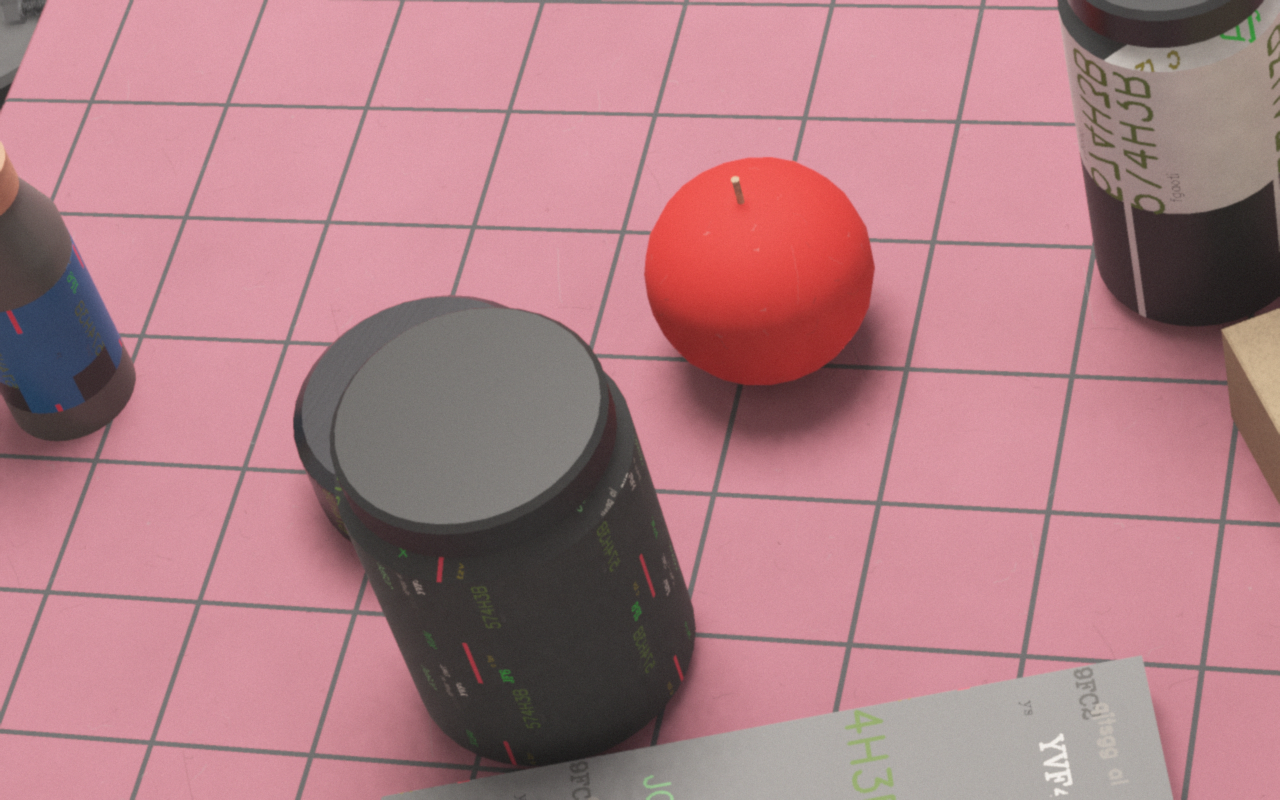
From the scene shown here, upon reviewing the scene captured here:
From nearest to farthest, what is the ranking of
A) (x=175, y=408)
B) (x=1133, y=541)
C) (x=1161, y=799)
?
(x=1161, y=799), (x=1133, y=541), (x=175, y=408)

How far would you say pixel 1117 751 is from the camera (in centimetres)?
98.8

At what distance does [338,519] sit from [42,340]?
0.113 meters

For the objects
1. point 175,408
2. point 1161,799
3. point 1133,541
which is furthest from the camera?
point 175,408

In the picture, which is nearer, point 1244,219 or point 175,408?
point 1244,219

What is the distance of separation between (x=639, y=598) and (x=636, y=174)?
22.2 cm

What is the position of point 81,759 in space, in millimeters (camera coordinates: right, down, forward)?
(-170, 109, 1082)

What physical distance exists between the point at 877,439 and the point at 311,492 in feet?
0.593

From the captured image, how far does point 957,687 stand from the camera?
1.036 meters

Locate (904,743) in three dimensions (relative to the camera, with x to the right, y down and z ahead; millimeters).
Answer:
(74, 97, 1004)

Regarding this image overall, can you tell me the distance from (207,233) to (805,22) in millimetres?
216

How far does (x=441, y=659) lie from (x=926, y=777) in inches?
5.52

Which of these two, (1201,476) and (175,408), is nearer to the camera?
(1201,476)

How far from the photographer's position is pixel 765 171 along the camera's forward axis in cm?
108.9

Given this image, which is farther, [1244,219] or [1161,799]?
[1244,219]

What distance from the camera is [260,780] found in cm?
106.4

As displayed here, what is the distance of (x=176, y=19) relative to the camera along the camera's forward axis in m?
1.278

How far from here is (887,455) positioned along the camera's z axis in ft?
3.587

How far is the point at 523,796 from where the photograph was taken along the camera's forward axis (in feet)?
3.340

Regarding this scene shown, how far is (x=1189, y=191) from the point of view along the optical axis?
104.4 cm

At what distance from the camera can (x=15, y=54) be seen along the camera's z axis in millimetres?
2345

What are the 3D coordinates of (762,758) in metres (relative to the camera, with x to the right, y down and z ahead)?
(0.035, 0.102, 1.010)

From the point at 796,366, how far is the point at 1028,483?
79 mm
